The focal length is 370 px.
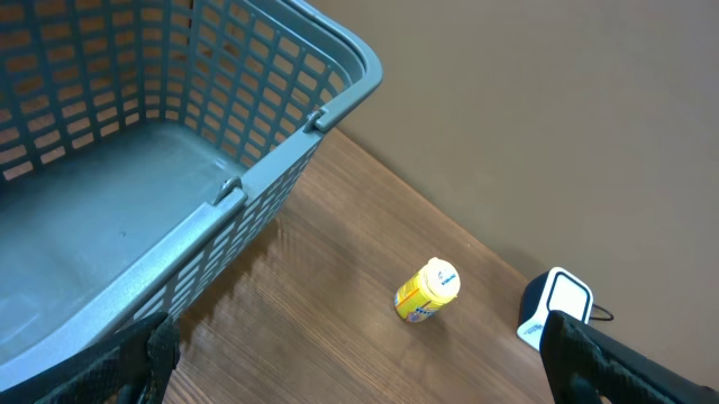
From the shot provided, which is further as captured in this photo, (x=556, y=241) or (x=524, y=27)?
(x=556, y=241)

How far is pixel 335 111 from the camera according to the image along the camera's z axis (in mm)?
286

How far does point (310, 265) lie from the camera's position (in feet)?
1.712

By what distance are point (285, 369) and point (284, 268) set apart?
0.435 ft

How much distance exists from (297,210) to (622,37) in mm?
514

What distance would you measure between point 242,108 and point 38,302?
1.014 feet

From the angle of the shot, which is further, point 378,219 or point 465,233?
point 465,233

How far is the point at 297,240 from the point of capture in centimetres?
53.9

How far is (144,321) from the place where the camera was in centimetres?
8.5

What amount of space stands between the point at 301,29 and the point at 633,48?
0.434 m

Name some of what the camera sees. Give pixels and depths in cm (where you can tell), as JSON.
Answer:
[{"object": "bottle", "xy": [427, 293], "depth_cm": 47.6}, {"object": "scanner", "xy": [553, 305]}, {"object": "basket", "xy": [336, 101], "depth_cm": 29.5}]

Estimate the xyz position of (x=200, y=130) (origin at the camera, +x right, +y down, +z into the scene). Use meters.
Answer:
(-0.234, -0.106, 0.532)

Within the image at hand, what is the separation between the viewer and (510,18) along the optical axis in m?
0.527

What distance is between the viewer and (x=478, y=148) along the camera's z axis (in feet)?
2.128

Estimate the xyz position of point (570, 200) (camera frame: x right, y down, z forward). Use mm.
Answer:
(357, -4, 615)

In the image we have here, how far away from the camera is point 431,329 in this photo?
1.777 ft

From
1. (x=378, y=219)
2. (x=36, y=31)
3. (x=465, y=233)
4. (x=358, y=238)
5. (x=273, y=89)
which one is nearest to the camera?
(x=36, y=31)

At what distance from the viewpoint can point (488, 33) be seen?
55.0 cm
